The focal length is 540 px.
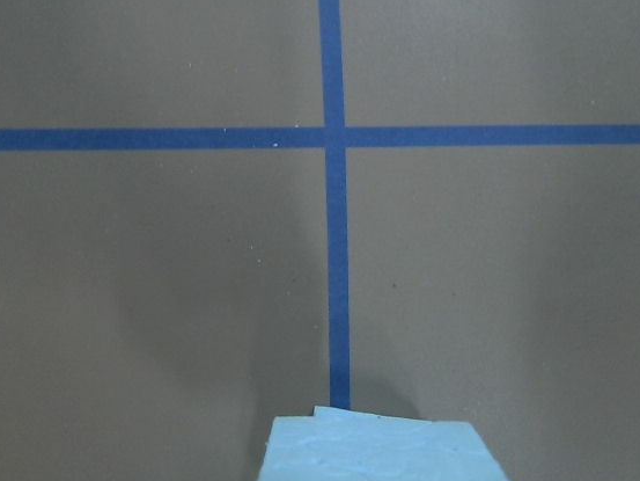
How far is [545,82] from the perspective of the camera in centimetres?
26.4

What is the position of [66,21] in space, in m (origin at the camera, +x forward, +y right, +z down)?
(0.248, -0.116, -0.100)

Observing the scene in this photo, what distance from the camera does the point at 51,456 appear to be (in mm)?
256

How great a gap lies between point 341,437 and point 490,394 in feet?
0.44

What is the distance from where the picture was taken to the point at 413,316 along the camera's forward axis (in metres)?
0.27

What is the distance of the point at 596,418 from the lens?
0.898 feet

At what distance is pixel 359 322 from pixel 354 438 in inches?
4.04

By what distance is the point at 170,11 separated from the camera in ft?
0.82

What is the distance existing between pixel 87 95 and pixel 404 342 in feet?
0.62

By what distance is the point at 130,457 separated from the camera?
0.849 feet

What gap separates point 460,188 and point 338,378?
11.1cm

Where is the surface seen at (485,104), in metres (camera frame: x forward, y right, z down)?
(0.262, 0.082, -0.067)

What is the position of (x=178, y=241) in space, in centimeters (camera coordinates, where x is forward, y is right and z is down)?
(25.6, -6.6, 0.1)

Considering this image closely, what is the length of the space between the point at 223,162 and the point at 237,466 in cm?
14.6

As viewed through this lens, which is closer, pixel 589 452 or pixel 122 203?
pixel 122 203

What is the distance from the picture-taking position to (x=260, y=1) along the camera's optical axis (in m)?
0.25

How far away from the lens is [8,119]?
24.8 cm

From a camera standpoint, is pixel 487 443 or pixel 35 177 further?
pixel 487 443

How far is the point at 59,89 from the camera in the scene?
0.816 ft

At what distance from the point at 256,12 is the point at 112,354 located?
174 mm
